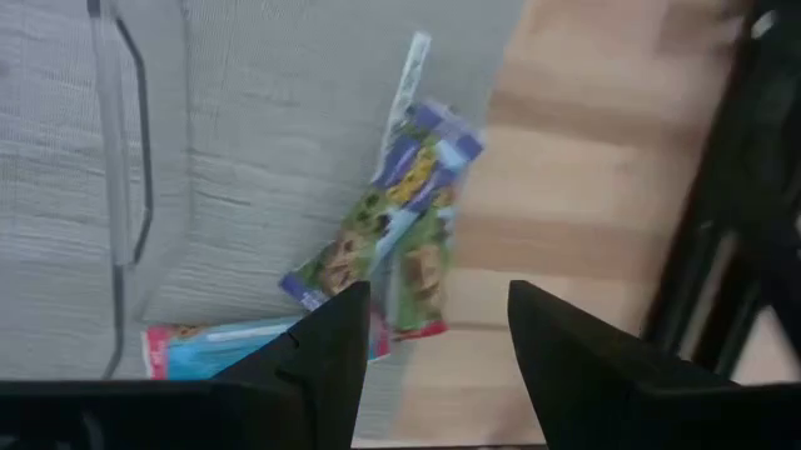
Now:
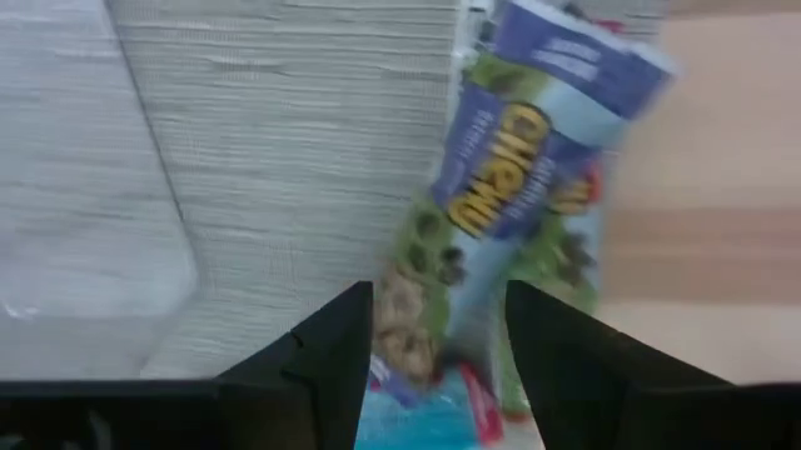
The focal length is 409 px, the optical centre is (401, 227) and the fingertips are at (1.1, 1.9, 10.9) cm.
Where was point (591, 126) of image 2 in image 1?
[454, 162]
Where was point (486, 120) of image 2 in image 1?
[412, 149]
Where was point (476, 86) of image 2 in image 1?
[409, 134]
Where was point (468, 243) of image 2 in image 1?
[392, 213]
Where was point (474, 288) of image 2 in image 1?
[393, 238]
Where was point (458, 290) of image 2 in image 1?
[381, 240]
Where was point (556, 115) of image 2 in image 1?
[440, 154]
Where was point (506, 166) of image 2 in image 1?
[418, 172]
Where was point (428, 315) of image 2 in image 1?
[362, 254]
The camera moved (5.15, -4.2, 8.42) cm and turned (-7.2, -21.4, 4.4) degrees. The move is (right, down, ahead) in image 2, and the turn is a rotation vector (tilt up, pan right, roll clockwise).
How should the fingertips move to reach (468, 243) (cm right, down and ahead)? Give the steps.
Same point in image 1: (392, 213)
Lens distortion: small
Without the rotation = (392, 213) rotated by (7.2, 21.4, -4.4) degrees = (549, 152)
Parallax in y = 152 − 243 = -91 px
Pixels from centre = 152 − 227 = -75 px
Depth = (focal length × move down − pixels from centre × move ahead) ÷ parallax = (409 × (-4.2) − (-75) × 8.42) ÷ (-91) = (-1717.8 − (-631.5)) ÷ (-91) = -1086.3 ÷ (-91) = 11.9 cm
Right of the camera = (x − centre x) × depth ÷ focal length = (468 − 401) × 11.9 ÷ 409 = 1.9 cm
Down from the camera = (y − centre y) × depth ÷ focal length = (243 − 227) × 11.9 ÷ 409 = 0.5 cm
Offset = (right, down, depth) − fingertips = (1.9, 0.5, 11.9) − (1.1, 1.9, 10.9) = (0.8, -1.4, 1.0) cm
Between the fingers? maybe
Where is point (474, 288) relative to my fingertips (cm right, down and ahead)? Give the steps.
Same point in image 1: (393, 238)
Lens distortion: small
Without the rotation = (393, 238) rotated by (7.2, 21.4, -4.4) degrees = (551, 179)
Parallax in y = 179 − 288 = -109 px
Pixels from centre = 179 − 227 = -48 px
Depth = (focal length × move down − pixels from centre × move ahead) ÷ parallax = (409 × (-4.2) − (-48) × 8.42) ÷ (-109) = (-1717.8 − (-404.16)) ÷ (-109) = -1313.64 ÷ (-109) = 12.1 cm
Right of the camera = (x − centre x) × depth ÷ focal length = (474 − 401) × 12.1 ÷ 409 = 2.2 cm
Down from the camera = (y − centre y) × depth ÷ focal length = (288 − 227) × 12.1 ÷ 409 = 1.8 cm
Offset = (right, down, depth) − fingertips = (2.2, 1.8, 12.1) − (1.1, 1.9, 10.9) = (1.1, -0.1, 1.2) cm
Between the fingers? maybe
